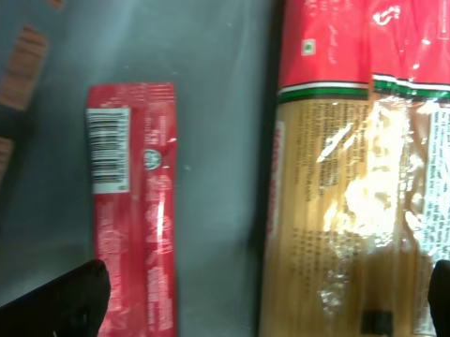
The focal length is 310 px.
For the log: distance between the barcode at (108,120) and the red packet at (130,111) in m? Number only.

0.008

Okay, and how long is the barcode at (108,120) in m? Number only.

0.031

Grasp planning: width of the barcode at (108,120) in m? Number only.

0.014

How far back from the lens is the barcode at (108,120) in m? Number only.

0.111

